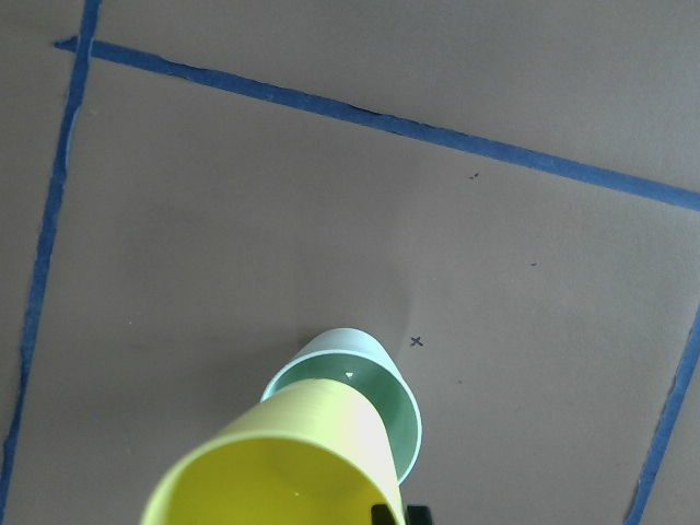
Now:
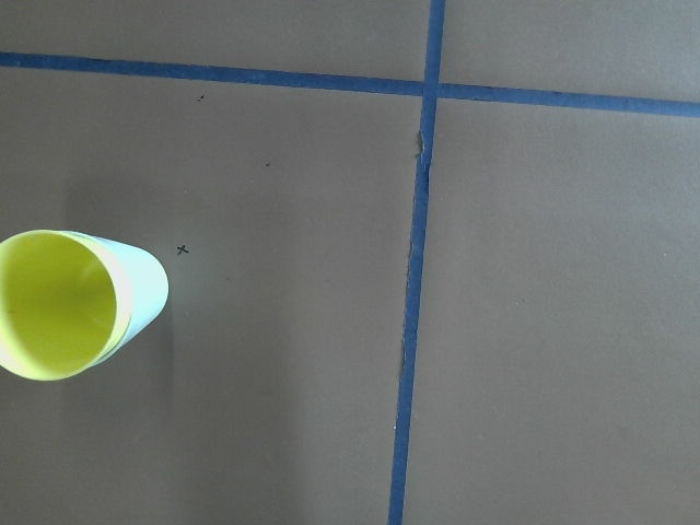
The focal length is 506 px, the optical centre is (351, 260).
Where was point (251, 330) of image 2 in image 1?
[473, 442]
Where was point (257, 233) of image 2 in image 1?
[505, 338]
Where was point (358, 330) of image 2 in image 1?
[592, 463]
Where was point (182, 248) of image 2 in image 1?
[416, 340]
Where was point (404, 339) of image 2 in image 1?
[640, 480]
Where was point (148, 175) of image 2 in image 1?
[395, 253]
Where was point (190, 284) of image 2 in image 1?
[417, 381]
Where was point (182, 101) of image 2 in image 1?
[452, 175]
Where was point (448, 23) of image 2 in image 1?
out of view
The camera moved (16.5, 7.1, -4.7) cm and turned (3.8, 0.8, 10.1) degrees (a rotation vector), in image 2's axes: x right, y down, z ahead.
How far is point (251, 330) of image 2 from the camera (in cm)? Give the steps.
In image 1: (473, 442)
Lens distortion: small
With the camera's turn undone = (473, 442) rotated by (-3.8, -0.8, -10.1) degrees = (502, 456)
Shift in x = 502 − 251 = 251 px
Pixels from centre = 502 − 351 = 151 px
Depth = (focal length × move right − pixels from centre × move ahead) ÷ shift = (506 × 16.5 − 151 × (-4.7)) ÷ 251 = (8349 − (-709.7)) ÷ 251 = 9058.7 ÷ 251 = 36.1 cm
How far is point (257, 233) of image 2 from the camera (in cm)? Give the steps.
In image 1: (505, 338)
Lens distortion: small
With the camera's turn undone = (505, 338) rotated by (-3.8, -0.8, -10.1) degrees = (513, 344)
Shift in x = 513 − 257 = 256 px
Pixels from centre = 513 − 351 = 162 px
Depth = (focal length × move right − pixels from centre × move ahead) ÷ shift = (506 × 16.5 − 162 × (-4.7)) ÷ 256 = (8349 − (-761.4)) ÷ 256 = 9110.4 ÷ 256 = 35.6 cm
